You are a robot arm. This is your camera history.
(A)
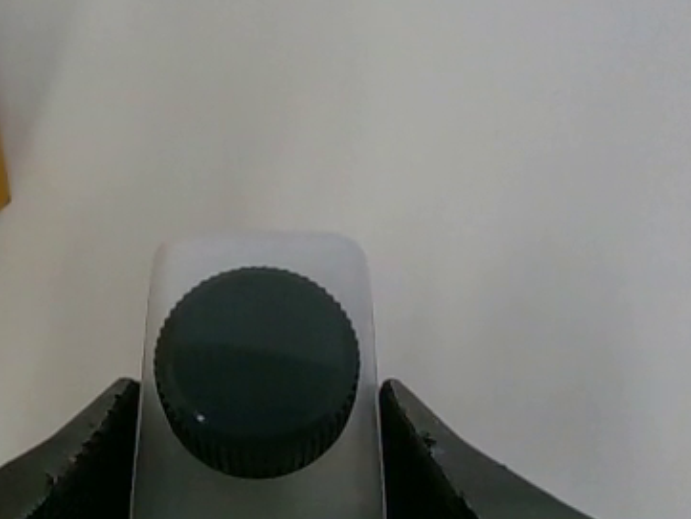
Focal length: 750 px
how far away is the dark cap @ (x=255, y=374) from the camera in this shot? 0.112m
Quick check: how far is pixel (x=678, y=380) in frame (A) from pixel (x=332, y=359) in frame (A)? 0.238m
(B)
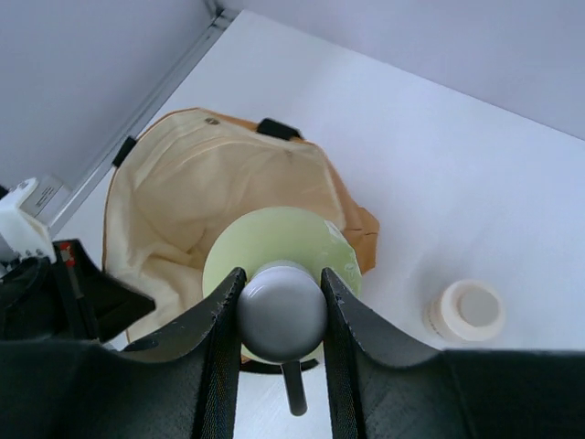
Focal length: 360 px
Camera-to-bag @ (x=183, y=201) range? 0.467m
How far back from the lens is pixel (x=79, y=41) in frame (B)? 0.648m
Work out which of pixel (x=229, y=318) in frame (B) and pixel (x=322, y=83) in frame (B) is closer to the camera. pixel (x=229, y=318) in frame (B)
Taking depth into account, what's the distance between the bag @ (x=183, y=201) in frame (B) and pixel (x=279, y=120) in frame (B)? 0.296m
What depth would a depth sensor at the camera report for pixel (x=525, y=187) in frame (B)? 0.560m
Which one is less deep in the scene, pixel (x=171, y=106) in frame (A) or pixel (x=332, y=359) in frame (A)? pixel (x=332, y=359) in frame (A)
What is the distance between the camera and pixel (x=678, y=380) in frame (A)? 0.309m
